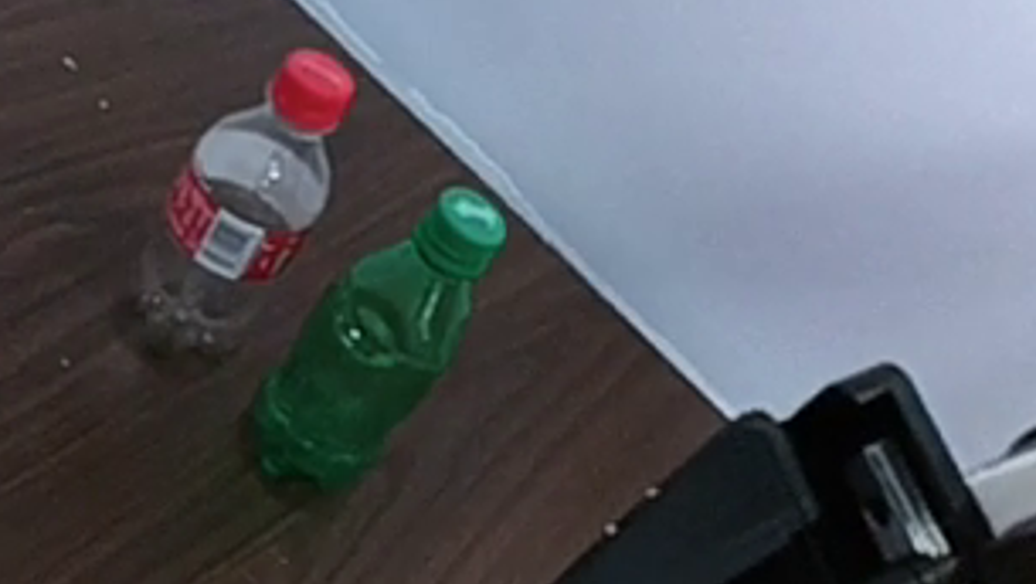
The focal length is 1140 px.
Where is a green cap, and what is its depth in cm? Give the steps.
Pixel: (460, 239)
Edges: (436, 270), (487, 202)
Size in the image = √((487 - 436)² + (270 - 202)²) = 85 px
Physical size ≈ 3.2 cm
Distance = focal length × physical size / size in the image = 1140 × 3.2 / 85 = 42.9 cm
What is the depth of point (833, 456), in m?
0.177
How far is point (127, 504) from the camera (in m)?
0.449
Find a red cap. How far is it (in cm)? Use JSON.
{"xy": [317, 86], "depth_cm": 43.6}
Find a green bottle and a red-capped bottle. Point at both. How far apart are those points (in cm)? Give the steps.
Green bottle: at (385, 331), depth ≈ 44.9 cm
Red-capped bottle: at (249, 195), depth ≈ 45.8 cm
Difference in the image plane ≈ 7.9 cm
Depth difference = 45.8 - 44.9 = 0.9 cm
Straight-line distance = √(difference in the image plane² + depth difference²) = √(7.9² + 0.9²) = 8.0 cm
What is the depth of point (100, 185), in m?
0.562
